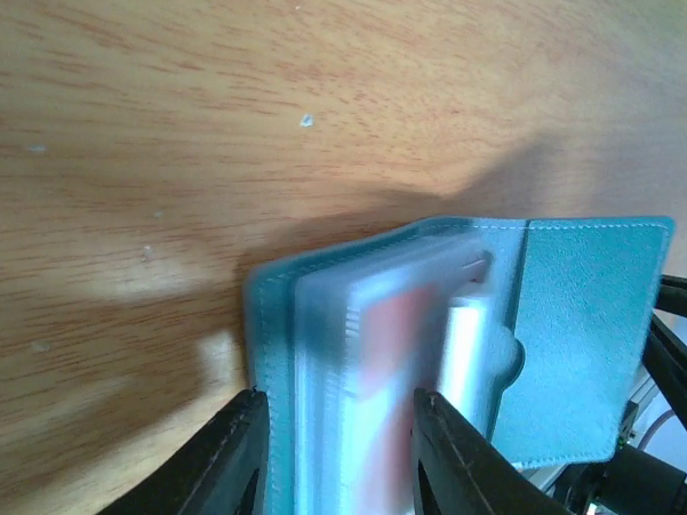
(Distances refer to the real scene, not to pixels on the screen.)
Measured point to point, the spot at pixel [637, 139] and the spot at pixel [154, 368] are 11.4 inches apart.
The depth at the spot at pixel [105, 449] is 3.5 inches.
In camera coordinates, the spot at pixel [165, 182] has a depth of 3.2 inches.
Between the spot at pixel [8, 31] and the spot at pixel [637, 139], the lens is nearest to the spot at pixel [8, 31].
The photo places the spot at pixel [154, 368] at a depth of 3.6 inches.
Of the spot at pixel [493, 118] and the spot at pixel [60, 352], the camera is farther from the spot at pixel [493, 118].
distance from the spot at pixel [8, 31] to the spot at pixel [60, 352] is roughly 2.0 inches
